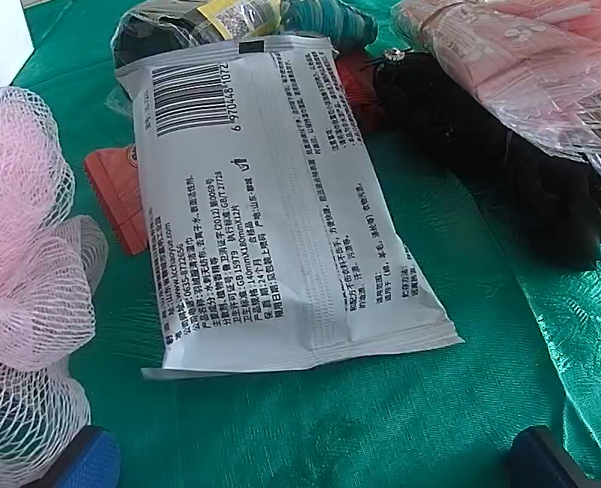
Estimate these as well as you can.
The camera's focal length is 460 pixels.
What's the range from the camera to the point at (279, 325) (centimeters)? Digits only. 11.7
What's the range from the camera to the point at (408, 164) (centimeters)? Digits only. 18.0
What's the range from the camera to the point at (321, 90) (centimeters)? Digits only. 14.9
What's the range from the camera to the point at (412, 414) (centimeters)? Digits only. 11.1
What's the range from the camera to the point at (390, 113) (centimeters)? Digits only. 17.0
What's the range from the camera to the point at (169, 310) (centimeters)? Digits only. 11.3
